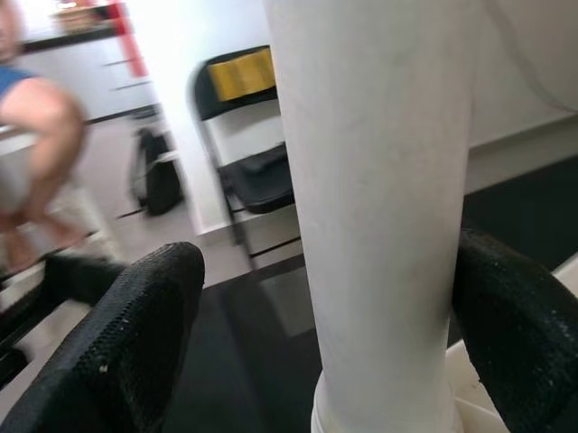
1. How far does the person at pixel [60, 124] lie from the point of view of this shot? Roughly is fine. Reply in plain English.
It's roughly 35in from the lens.
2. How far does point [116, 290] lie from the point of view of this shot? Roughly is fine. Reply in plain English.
It's roughly 3in from the lens.
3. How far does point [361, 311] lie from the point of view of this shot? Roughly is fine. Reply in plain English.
It's roughly 3in from the lens.
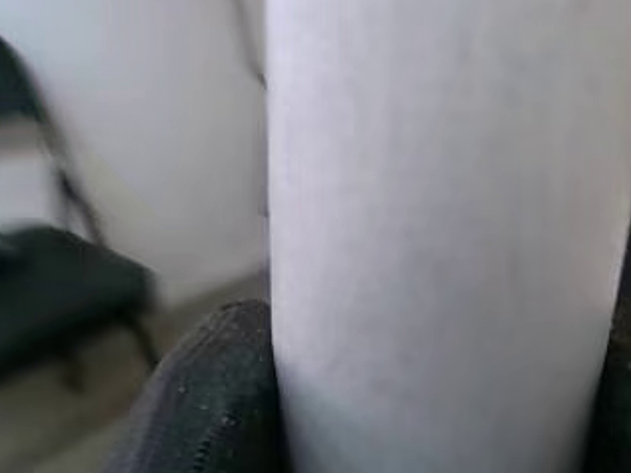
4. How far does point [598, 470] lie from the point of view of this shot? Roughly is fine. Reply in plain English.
It's roughly 3in from the lens.
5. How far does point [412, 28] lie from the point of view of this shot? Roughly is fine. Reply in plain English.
It's roughly 2in from the lens.
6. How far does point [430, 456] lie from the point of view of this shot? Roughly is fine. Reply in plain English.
It's roughly 3in from the lens.
